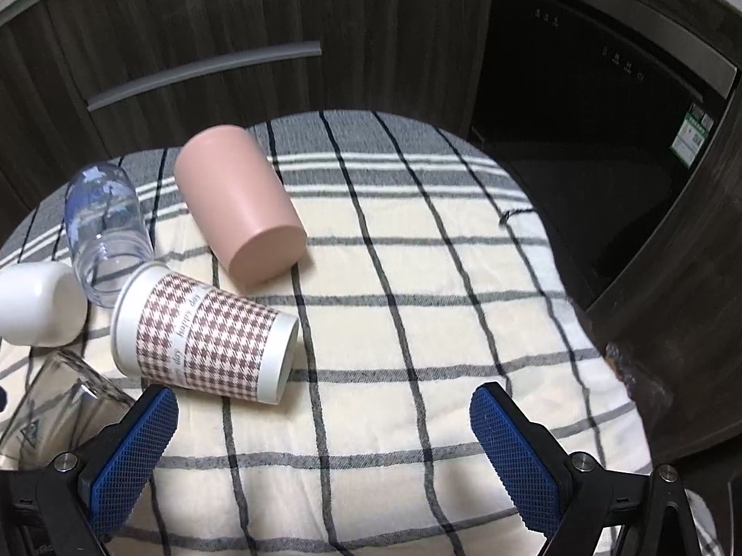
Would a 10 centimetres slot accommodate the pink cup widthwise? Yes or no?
yes
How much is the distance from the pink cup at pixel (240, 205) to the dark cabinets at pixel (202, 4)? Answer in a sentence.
The direct distance between the pink cup and the dark cabinets works out to 66.7 centimetres.
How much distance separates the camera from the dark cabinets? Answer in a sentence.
The dark cabinets appear at a camera distance of 54.8 centimetres.
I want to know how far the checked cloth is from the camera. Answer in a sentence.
Seen from the camera, the checked cloth lies at a depth of 21.9 centimetres.
